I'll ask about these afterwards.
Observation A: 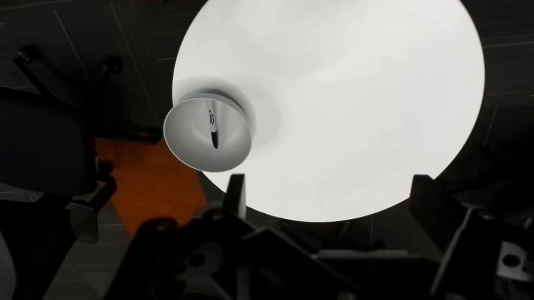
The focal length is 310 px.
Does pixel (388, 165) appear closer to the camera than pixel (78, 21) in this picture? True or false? True.
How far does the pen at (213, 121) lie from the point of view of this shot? Approx. 625 mm.
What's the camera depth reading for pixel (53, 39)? Approx. 1265 mm.
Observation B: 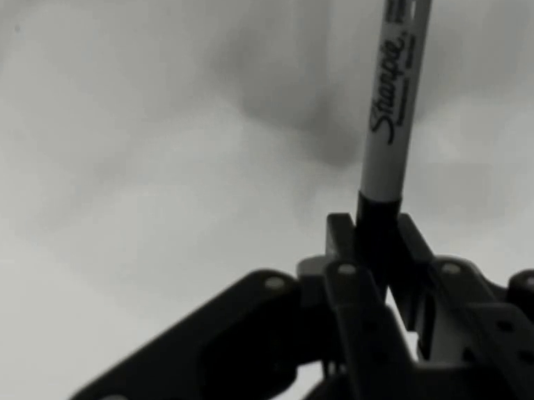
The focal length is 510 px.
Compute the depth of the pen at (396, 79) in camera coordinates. Approx. 135 mm.
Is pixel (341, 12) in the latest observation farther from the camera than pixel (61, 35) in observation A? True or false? False.
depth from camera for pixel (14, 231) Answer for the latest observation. Approx. 244 mm.
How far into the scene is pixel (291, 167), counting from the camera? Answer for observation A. Approx. 707 mm.
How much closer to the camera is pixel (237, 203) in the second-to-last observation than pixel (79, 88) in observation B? 77 mm.
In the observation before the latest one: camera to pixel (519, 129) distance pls Approx. 1428 mm.
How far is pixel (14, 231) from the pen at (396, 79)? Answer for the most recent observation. Approx. 194 mm.
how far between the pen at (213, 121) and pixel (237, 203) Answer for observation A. Approx. 514 mm.
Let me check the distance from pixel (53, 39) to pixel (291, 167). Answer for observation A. Approx. 1203 mm.
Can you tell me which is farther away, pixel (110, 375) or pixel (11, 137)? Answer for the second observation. Pixel (11, 137).
